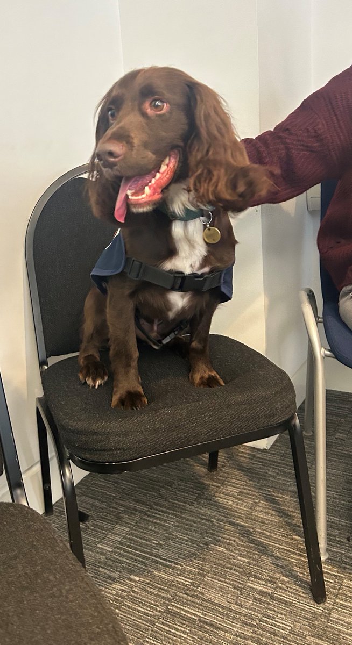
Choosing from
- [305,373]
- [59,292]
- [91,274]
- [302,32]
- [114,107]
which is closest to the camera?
[114,107]

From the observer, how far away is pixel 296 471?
1.06m

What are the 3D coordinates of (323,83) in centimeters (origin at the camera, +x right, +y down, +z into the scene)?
(50, -82, 174)

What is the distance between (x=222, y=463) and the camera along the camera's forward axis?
5.39 ft

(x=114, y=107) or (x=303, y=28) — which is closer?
(x=114, y=107)

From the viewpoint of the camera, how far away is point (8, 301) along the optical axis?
1.31 metres

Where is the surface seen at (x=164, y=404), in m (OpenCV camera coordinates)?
(-0.02, 0.16, 0.99)

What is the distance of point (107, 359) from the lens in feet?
4.10

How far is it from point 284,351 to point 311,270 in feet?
1.18

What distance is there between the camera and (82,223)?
132 centimetres

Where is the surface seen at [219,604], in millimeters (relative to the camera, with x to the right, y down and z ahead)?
(97, 625, 1135)

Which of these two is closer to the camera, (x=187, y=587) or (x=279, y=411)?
(x=279, y=411)

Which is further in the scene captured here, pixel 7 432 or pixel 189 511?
pixel 189 511

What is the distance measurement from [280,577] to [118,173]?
98 cm

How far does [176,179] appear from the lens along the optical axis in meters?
0.87

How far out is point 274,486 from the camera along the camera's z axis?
1510 mm

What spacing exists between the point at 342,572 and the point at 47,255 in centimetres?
104

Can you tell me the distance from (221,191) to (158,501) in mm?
974

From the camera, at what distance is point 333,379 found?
6.70 ft

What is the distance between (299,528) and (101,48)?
147 cm

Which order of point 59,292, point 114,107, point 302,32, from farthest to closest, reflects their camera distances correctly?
point 302,32, point 59,292, point 114,107

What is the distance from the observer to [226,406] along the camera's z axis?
0.97m

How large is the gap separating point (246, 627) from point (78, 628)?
0.65m
